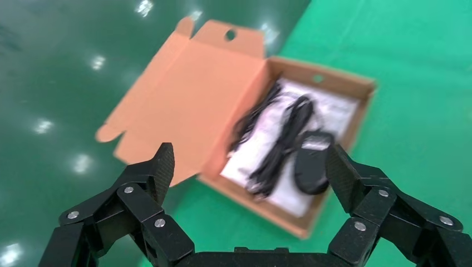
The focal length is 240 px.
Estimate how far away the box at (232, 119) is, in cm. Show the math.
Actual size ~ 26.1 cm
Edges: (205, 183), (263, 48)
Size in pixels = sqrt((263 - 205)**2 + (183 - 48)**2) = 147 px
Depth = focal length * actual size / size in pixels = 240 * 26.1 / 147 = 42.6 cm
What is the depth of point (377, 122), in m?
0.363
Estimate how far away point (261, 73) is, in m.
0.429
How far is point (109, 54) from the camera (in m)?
0.611
